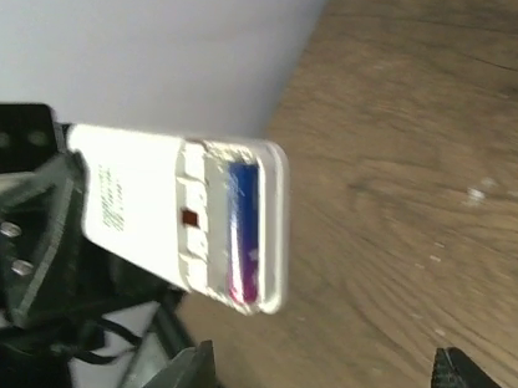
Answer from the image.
Starting at the camera, which would the arm touch after the shorter straight move, the small screw at (10, 230) or the purple-blue battery at (243, 174)? -> the purple-blue battery
If the small screw at (10, 230) were knocked directly away from the purple-blue battery at (243, 174), would it slide toward the right or left edge of the picture? -> left
If the small screw at (10, 230) and the purple-blue battery at (243, 174) were packed in a box in reverse order from how the photo shows them, which side would the purple-blue battery at (243, 174) be on, right or left? -> left
